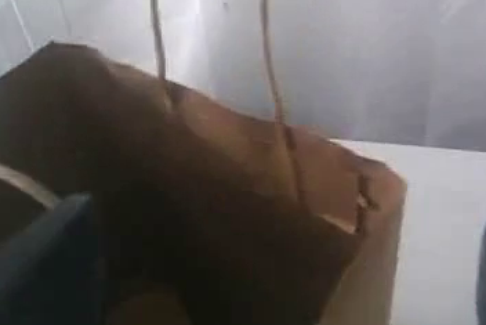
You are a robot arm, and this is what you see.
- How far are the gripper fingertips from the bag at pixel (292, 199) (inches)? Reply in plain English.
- The gap between the jaw tips and the bag at pixel (292, 199) is about 8.5 inches.
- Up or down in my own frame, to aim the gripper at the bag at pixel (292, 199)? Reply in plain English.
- For pointing at the bag at pixel (292, 199), the required vertical shift in gripper coordinates is down.
